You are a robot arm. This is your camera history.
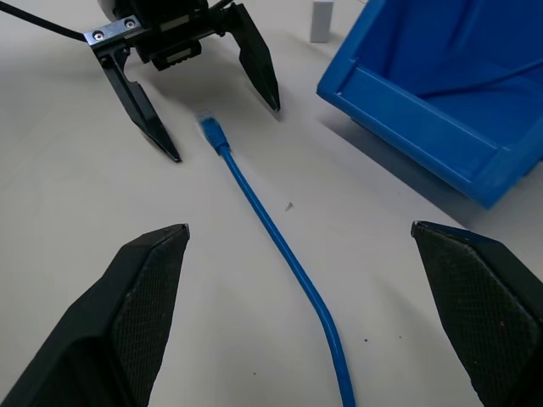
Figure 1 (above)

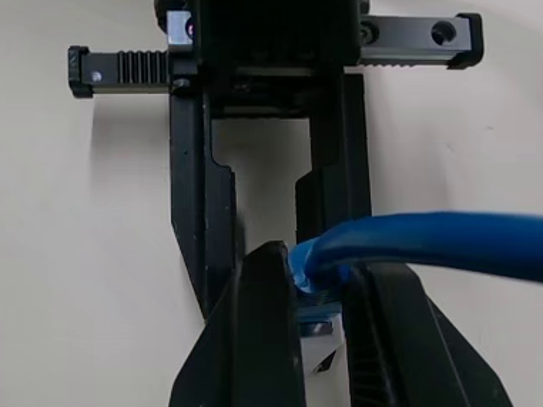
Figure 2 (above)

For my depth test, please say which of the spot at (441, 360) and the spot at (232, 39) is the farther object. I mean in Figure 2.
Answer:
For the spot at (441, 360) versus the spot at (232, 39), the deeper object is the spot at (232, 39).
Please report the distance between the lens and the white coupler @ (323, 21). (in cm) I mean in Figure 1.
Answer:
The camera sees the white coupler @ (323, 21) at a depth of 28.1 cm.
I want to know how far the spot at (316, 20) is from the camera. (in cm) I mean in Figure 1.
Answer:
The distance between the lens and the spot at (316, 20) is 28.1 cm.
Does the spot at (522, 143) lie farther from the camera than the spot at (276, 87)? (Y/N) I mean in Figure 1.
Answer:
N
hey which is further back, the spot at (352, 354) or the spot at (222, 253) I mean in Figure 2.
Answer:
Of the spot at (352, 354) and the spot at (222, 253), the more remote from the camera is the spot at (222, 253).
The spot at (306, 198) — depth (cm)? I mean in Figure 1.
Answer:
From where the picture was taken, the spot at (306, 198) is about 20.0 cm away.
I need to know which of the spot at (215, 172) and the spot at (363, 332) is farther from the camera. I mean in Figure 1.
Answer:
Given the spot at (215, 172) and the spot at (363, 332), the farther one from the lens is the spot at (215, 172).
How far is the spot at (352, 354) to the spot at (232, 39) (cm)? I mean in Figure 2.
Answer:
The spot at (352, 354) and the spot at (232, 39) are 7.2 cm apart.
